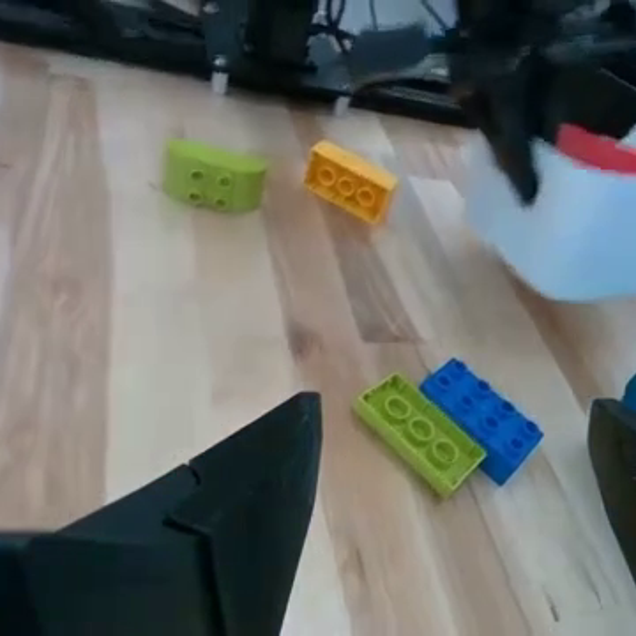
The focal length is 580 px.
<question>If the blue brick @ (486, 416) slid into the yellow-green brick @ (212, 175), which way would the yellow-green brick @ (212, 175) get knocked from the camera's view, right or left?</question>
<answer>left</answer>
<question>To place a cup beside the yellow-green brick @ (212, 175) on the side away from the blue brick @ (486, 416), should it go right or left of the yellow-green brick @ (212, 175) in the image?</question>
<answer>left</answer>
<question>Suppose the image is mirrored top-to-bottom; is the blue brick @ (486, 416) then positioned higher in it than the yellow-green brick @ (212, 175)?</question>
<answer>yes</answer>
